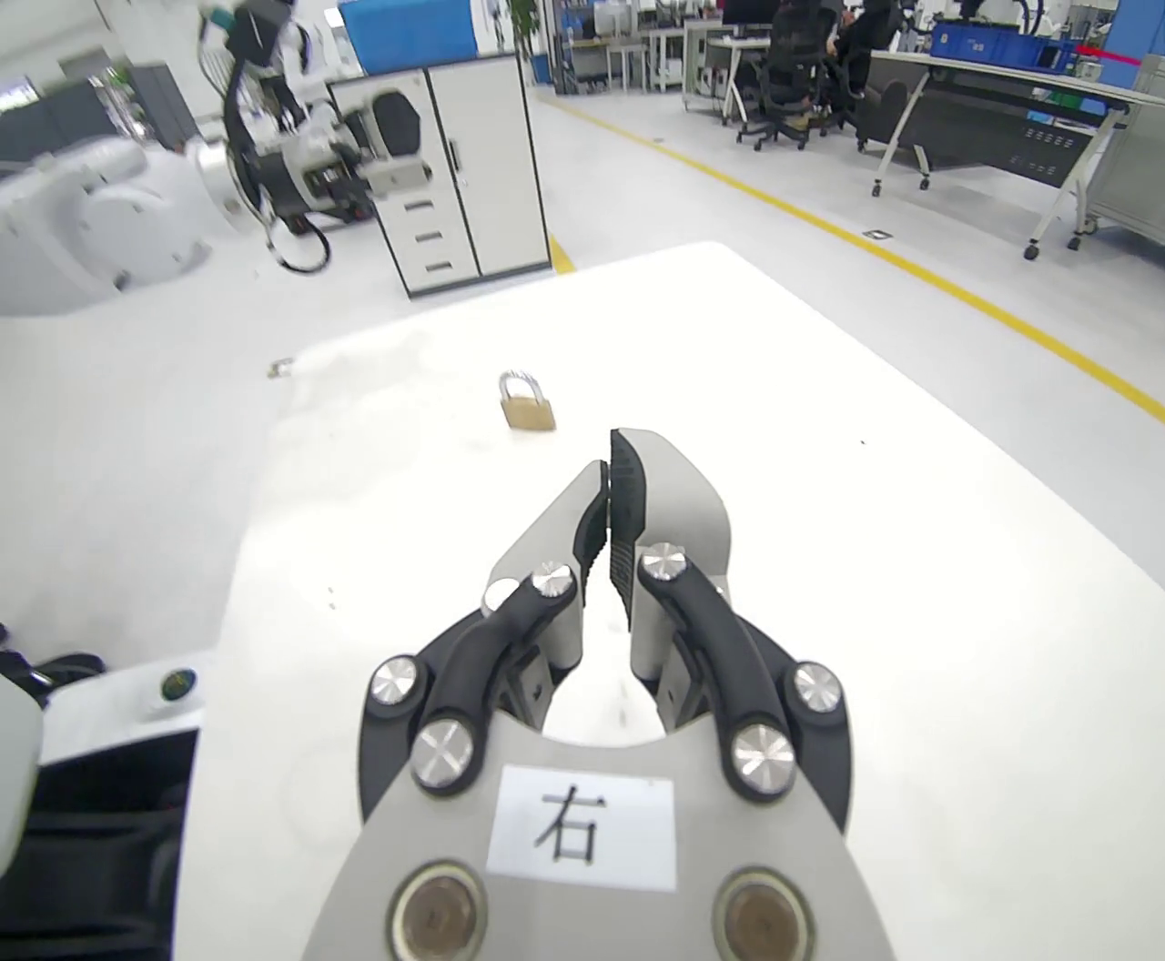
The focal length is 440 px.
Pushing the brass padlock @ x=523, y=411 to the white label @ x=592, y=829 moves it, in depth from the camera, closer
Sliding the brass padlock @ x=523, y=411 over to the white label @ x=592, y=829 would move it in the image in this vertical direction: down.
